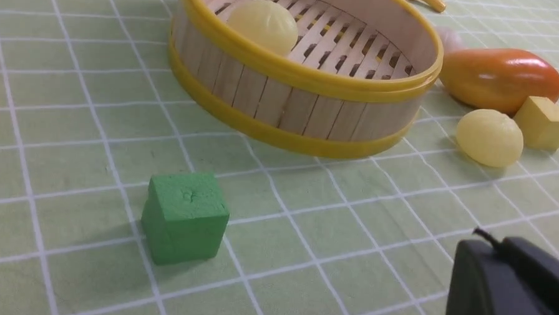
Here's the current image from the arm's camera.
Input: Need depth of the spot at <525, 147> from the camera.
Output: 50.4cm
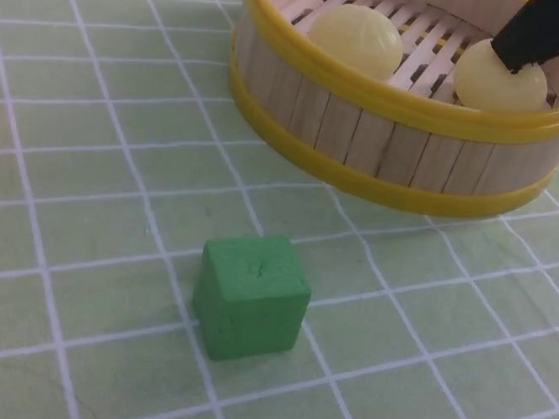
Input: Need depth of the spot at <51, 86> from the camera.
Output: 40.5cm
